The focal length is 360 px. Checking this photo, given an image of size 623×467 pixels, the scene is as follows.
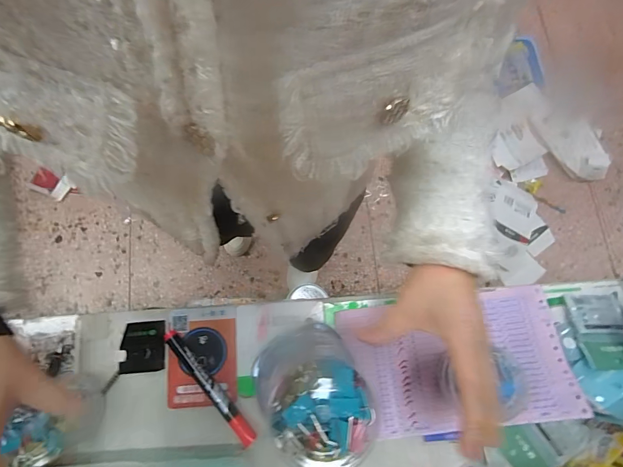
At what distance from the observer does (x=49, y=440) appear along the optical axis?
0.317 m

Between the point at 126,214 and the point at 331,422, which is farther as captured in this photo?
the point at 126,214

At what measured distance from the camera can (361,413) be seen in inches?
8.82

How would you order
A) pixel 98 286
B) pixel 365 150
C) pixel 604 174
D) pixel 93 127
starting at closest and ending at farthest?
pixel 93 127 < pixel 365 150 < pixel 98 286 < pixel 604 174

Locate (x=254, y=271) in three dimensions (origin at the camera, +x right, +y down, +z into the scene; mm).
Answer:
(-213, 141, 1332)

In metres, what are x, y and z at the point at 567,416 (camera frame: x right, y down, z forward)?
(0.254, 0.182, 0.354)

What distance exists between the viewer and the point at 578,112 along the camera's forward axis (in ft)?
5.243

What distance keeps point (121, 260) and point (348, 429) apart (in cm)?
131.7

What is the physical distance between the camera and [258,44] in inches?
6.36

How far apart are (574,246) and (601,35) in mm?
1117

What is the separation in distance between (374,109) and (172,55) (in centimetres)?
10.1

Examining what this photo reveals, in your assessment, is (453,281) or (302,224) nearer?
(453,281)

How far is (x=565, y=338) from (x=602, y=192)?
4.635 feet

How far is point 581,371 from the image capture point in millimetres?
384

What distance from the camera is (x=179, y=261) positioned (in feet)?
4.340

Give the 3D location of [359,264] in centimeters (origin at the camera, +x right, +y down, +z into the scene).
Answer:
(18.4, 11.7, 135.9)

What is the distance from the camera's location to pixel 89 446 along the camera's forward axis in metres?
0.370

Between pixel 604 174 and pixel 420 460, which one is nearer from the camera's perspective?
pixel 420 460

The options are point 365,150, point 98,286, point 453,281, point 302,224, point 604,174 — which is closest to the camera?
point 365,150

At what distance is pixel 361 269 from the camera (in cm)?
135.1

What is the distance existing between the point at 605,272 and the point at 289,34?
5.634 feet

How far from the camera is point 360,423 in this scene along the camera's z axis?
0.222 m

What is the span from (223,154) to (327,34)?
0.259 ft
